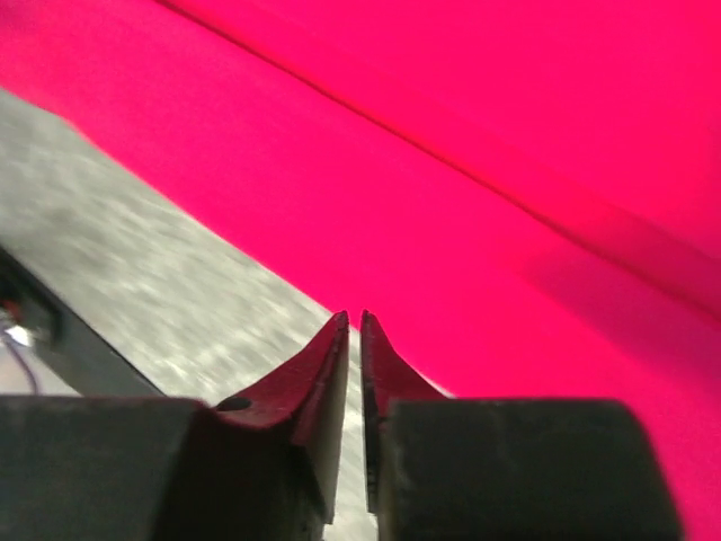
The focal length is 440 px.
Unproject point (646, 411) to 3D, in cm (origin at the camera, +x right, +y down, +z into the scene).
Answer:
(11.4, 5.9, 18.1)

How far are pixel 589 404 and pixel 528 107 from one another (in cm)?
14.2

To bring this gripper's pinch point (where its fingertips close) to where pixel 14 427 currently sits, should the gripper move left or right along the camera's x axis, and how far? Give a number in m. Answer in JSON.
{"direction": "left", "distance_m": 0.021}

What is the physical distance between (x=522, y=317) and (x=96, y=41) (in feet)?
0.879

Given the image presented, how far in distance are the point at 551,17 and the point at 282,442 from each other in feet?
0.481

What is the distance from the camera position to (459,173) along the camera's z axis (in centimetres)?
17.6

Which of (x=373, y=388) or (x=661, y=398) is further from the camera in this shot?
(x=661, y=398)

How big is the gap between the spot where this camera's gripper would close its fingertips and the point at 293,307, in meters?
0.119

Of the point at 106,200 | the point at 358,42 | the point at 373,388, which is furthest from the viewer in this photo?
the point at 106,200

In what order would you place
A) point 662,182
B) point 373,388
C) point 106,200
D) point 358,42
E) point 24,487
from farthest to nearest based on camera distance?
point 106,200
point 358,42
point 662,182
point 373,388
point 24,487

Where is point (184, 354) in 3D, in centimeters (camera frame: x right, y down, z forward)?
(-14.5, 6.8, 34.6)

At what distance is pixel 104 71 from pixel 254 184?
0.117 metres

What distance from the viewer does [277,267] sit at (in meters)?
0.245

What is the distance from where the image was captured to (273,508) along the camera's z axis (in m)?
0.064

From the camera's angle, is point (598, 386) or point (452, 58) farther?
point (598, 386)

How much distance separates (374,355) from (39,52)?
30.6 centimetres

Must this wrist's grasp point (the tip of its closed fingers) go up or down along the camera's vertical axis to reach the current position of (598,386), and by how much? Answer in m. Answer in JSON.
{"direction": "down", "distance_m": 0.031}

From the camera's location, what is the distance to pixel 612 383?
18.3 centimetres

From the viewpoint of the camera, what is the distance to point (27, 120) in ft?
1.046

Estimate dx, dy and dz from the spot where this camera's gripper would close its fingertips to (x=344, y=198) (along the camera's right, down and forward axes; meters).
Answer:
(-0.006, -0.051, 0.056)

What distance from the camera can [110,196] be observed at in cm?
30.6

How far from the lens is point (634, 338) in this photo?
0.171 metres

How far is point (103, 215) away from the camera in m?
0.322

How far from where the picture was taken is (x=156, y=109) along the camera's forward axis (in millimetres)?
240

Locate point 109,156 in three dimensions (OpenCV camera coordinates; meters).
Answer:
(-0.165, -0.071, 0.278)

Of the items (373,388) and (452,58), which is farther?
(452,58)

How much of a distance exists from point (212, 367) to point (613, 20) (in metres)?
0.317
